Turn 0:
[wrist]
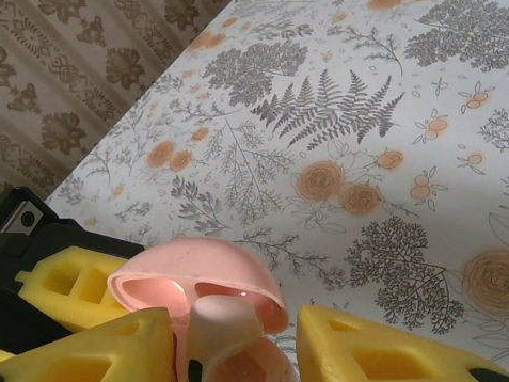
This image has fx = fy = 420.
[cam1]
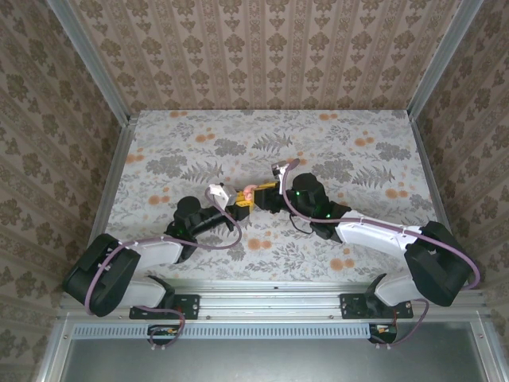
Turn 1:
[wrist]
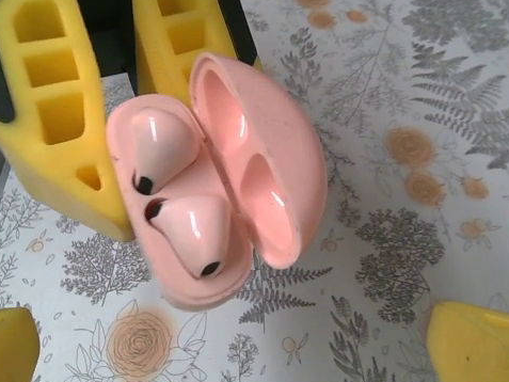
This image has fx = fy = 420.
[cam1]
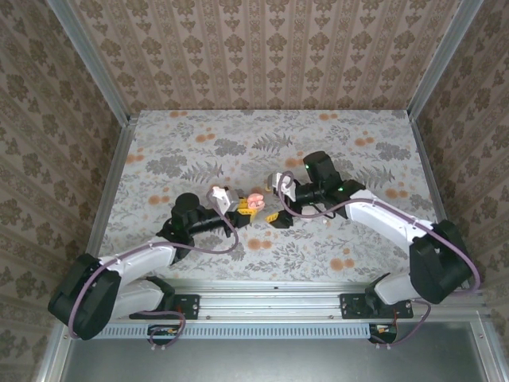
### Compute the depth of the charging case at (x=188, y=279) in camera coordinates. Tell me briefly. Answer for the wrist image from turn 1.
8.1 cm.

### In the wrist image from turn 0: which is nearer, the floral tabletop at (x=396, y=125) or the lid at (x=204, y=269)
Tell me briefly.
The lid.

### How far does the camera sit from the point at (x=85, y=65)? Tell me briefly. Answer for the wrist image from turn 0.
About 61.0 cm.

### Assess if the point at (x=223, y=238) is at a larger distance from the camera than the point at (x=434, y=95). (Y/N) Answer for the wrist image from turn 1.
N

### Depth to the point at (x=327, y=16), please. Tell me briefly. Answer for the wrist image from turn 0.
48.2 cm or so.

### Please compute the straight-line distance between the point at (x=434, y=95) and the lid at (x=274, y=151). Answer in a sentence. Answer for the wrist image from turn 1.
It comes to 35.3 cm.

